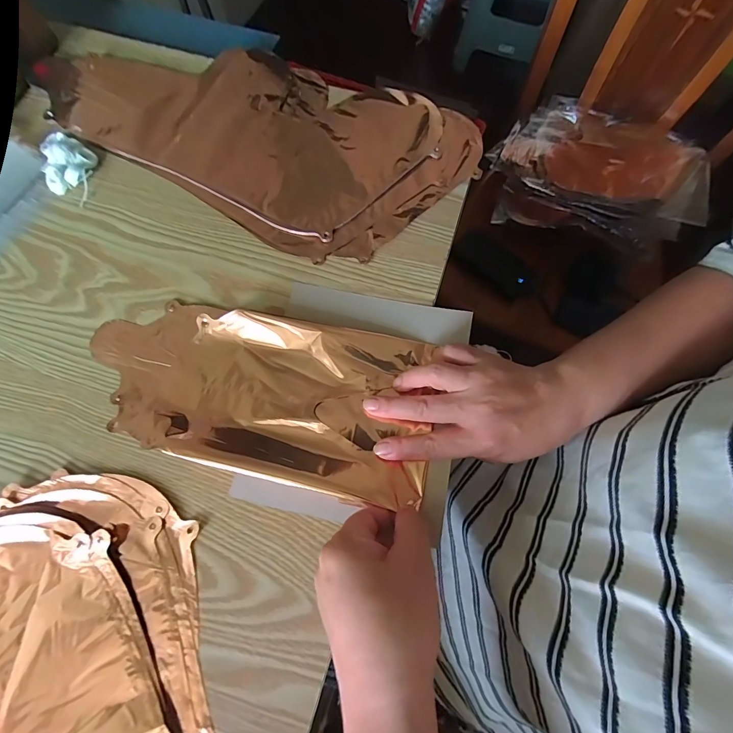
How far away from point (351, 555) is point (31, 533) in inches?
9.50

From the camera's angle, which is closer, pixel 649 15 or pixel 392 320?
pixel 392 320

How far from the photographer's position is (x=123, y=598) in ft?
0.889

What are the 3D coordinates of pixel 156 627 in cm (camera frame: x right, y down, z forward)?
(-14.8, 18.4, 26.8)

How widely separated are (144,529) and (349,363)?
0.661ft

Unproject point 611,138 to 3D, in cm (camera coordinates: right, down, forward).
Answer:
(46.0, -42.8, 70.6)

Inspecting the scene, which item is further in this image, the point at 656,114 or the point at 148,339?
the point at 656,114

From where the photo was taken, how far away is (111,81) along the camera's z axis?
42.3 cm

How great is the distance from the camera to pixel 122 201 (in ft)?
1.252

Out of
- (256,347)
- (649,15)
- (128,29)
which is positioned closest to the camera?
(256,347)

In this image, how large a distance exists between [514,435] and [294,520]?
0.174 metres

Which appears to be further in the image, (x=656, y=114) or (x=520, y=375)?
(x=656, y=114)

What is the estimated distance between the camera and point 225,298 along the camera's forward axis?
1.136 ft

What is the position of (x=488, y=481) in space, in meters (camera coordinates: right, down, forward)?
(0.112, 0.104, 0.347)

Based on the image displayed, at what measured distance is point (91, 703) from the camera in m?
0.247

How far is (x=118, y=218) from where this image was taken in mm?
374

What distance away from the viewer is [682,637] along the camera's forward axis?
6.47 inches

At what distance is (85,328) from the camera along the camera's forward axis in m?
0.338

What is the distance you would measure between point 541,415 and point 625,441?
0.051 m

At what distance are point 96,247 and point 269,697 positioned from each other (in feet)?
1.332

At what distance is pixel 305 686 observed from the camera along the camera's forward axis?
255mm

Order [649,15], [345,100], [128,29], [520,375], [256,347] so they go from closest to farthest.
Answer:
[520,375]
[256,347]
[345,100]
[128,29]
[649,15]

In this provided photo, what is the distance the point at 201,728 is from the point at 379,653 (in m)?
0.163
